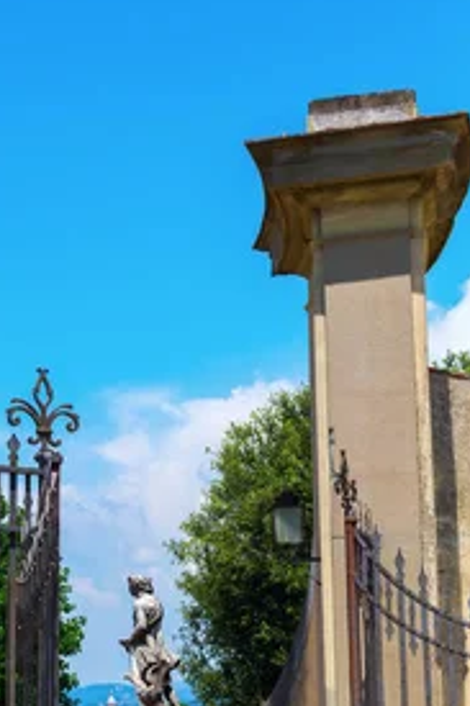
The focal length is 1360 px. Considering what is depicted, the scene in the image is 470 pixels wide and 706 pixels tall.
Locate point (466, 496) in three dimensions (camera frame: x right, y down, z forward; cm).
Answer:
(163, 102, 972)

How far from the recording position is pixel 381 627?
27.3ft

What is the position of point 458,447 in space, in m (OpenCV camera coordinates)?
(1.58, 0.68, 9.77)

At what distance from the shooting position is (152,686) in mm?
13303

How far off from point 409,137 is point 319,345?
147 cm

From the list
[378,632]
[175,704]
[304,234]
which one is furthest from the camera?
[175,704]

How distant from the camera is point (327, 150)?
9128 millimetres

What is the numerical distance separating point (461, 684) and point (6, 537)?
383 cm

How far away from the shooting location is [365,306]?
30.1 ft

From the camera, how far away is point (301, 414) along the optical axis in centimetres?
3273

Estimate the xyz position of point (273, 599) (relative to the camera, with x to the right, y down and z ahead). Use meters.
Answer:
(0.89, 5.59, 30.59)

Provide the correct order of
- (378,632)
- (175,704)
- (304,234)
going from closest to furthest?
(378,632) → (304,234) → (175,704)

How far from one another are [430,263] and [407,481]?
189 cm

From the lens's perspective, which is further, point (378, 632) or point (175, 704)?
point (175, 704)

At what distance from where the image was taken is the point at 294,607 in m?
30.4

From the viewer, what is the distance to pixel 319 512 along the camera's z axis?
928 centimetres

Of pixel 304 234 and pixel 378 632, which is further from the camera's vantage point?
pixel 304 234

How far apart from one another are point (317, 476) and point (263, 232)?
2.06 metres

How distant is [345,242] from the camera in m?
9.31

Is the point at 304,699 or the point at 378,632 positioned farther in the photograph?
the point at 304,699

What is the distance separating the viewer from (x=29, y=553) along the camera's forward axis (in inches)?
210

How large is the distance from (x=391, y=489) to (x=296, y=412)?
24135 millimetres

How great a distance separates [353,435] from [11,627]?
14.7 ft
